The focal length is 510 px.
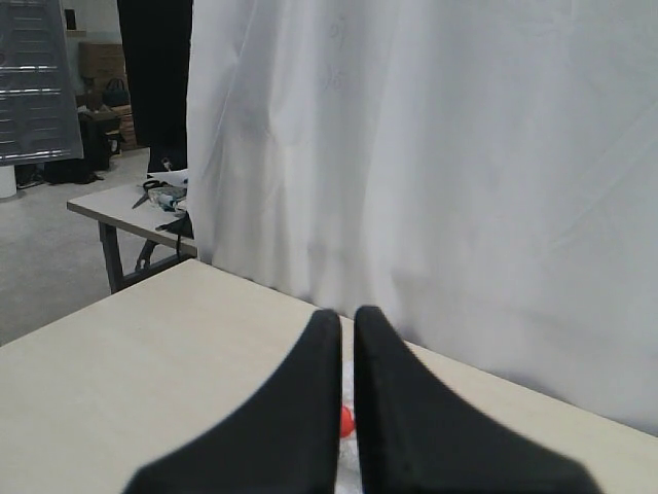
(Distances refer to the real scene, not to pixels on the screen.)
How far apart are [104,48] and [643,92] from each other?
192.22 inches

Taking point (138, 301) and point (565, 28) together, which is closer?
point (565, 28)

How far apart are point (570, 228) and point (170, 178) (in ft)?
3.832

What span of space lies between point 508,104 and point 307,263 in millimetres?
437

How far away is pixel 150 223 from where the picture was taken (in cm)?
125.5

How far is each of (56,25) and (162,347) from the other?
0.617m

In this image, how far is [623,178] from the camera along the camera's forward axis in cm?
61.8

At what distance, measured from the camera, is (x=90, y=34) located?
14.724 feet

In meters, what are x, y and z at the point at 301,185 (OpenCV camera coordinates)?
(-0.045, -0.071, 0.874)

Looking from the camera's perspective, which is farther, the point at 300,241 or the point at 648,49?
the point at 300,241

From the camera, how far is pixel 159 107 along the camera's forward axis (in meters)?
1.285

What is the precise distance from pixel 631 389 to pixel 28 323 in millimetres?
2238

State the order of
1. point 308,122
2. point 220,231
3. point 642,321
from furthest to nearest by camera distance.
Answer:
point 220,231
point 308,122
point 642,321

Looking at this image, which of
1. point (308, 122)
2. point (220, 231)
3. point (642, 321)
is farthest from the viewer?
point (220, 231)

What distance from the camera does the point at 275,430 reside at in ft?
0.220

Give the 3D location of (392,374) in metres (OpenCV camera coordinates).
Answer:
(0.011, 0.024, 0.084)

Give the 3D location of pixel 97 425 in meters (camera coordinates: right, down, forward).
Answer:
(-0.293, 0.253, 0.650)

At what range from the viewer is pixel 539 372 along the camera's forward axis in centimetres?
74.9

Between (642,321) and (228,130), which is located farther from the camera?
(228,130)

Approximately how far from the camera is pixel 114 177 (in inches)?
155.55

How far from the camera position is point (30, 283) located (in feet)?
8.073

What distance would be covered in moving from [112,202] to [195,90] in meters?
0.595

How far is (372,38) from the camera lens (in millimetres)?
738
